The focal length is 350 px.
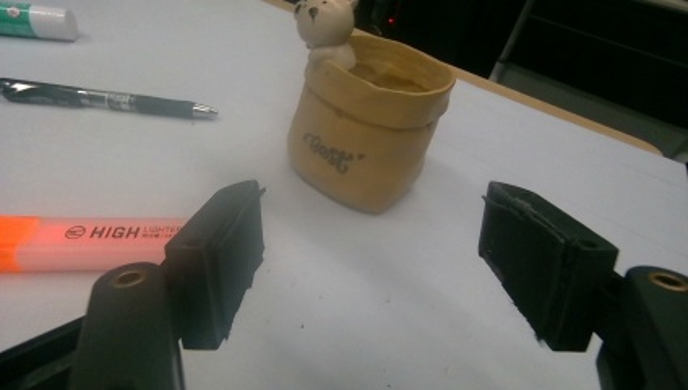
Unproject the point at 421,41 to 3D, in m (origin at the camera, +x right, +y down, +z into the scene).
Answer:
(0.398, -0.787, 1.807)

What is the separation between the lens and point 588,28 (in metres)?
1.330

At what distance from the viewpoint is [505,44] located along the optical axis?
148.6 centimetres

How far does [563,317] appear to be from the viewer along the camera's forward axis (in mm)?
70

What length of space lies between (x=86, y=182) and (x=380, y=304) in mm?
167

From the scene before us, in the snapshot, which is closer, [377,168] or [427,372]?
[427,372]

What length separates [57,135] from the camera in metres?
0.214

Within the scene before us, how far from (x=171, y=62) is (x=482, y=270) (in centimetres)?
30.6

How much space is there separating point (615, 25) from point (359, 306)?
5.378ft

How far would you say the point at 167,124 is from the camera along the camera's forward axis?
24.2cm

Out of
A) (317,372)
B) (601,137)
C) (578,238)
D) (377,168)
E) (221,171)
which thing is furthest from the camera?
(601,137)

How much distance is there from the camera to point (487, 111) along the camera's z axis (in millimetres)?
351

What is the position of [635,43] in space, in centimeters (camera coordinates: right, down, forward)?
(106.6, -55.4, 128.0)

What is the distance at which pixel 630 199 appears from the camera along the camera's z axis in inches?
10.59

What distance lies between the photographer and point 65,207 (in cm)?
17.4

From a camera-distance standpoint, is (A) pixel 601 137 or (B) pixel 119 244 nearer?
(B) pixel 119 244

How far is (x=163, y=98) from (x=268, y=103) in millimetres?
79

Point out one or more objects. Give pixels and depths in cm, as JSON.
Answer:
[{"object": "highlighter", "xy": [88, 241], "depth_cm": 14.4}, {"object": "cup", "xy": [369, 135], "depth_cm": 17.8}]
